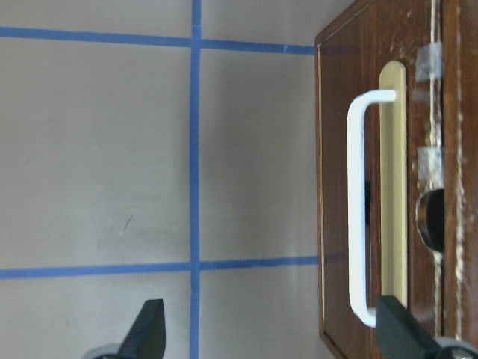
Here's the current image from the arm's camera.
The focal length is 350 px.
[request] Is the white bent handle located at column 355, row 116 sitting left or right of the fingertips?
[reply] Going by the photo, right.
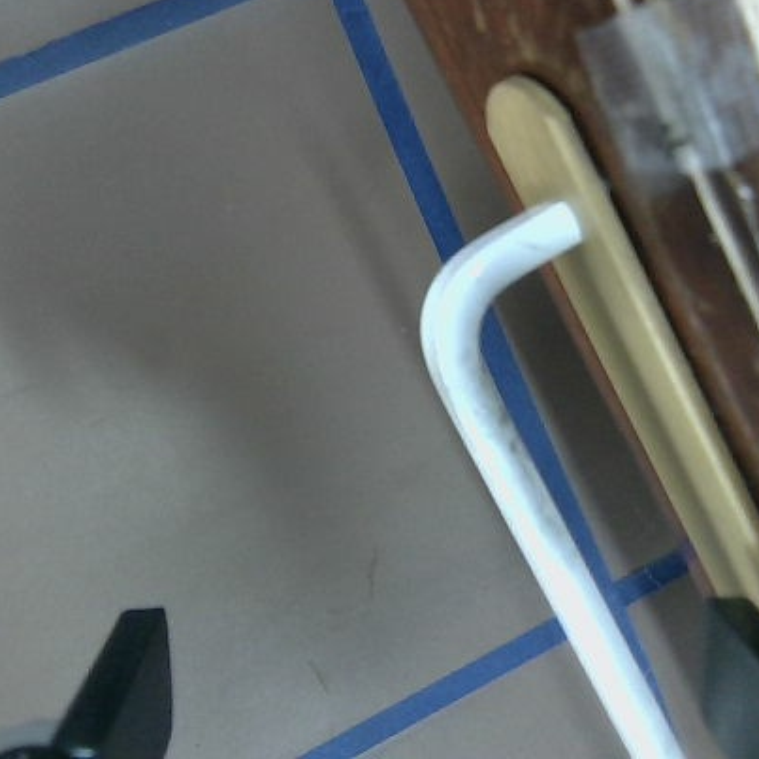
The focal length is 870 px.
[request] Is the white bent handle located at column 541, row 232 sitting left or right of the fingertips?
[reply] Going by the photo, right.
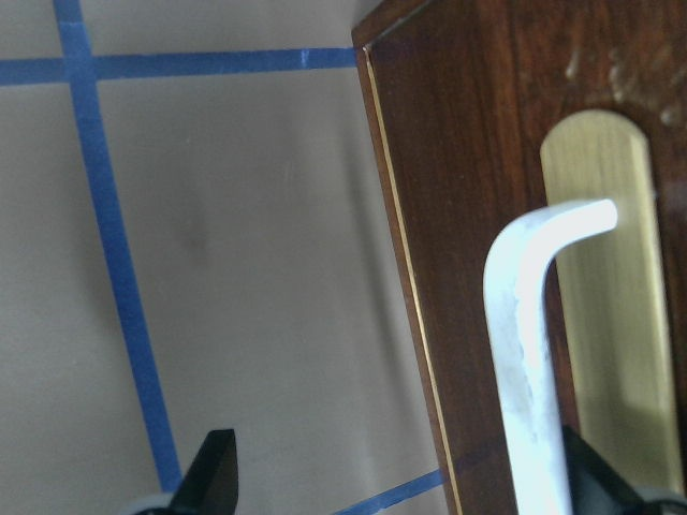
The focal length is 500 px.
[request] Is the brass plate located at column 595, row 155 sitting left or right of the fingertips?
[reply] Going by the photo, right.
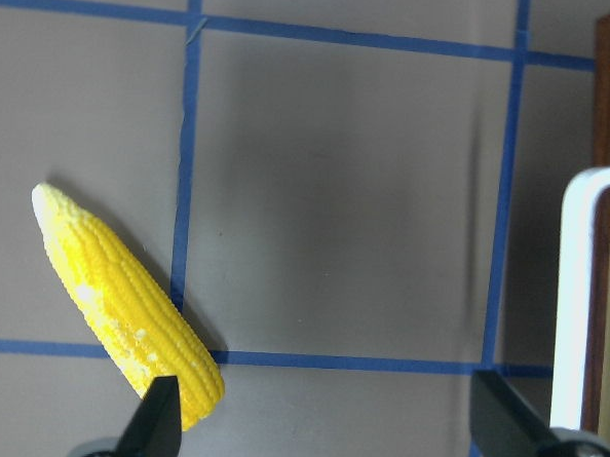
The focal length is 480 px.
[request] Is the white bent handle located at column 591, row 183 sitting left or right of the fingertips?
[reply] Going by the photo, right.
